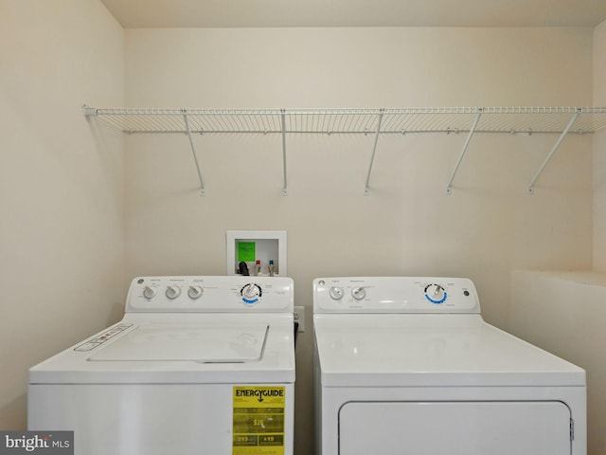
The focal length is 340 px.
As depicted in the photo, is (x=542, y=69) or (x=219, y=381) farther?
(x=542, y=69)

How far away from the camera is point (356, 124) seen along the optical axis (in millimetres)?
1826

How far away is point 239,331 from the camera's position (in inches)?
52.3

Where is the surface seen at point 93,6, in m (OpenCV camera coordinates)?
(-0.97, -1.02, 1.56)

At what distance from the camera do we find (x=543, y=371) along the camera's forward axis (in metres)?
0.97

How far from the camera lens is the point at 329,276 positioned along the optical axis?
1.84 metres

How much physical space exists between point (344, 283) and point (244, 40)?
1394 millimetres

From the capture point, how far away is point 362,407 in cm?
96

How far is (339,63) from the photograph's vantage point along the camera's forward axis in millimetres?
1831

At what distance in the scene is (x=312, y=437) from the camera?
1773 mm

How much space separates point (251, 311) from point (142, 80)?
1366 millimetres

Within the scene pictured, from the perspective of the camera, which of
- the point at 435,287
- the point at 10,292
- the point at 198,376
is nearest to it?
the point at 198,376

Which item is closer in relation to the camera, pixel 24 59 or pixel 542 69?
pixel 24 59

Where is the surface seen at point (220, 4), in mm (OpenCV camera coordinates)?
(-399, -1075, 1630)

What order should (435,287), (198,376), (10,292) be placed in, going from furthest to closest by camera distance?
(435,287), (10,292), (198,376)

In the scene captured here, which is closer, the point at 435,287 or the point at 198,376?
the point at 198,376

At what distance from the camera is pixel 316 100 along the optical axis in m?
1.82

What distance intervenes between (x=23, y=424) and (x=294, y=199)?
1.42 m

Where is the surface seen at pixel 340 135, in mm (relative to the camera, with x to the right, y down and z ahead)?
(203, -501, 1834)

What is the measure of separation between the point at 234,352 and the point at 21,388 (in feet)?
2.53

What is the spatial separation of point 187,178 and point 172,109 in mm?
358

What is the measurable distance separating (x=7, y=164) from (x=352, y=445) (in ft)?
4.55

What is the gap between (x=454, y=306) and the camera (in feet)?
5.11
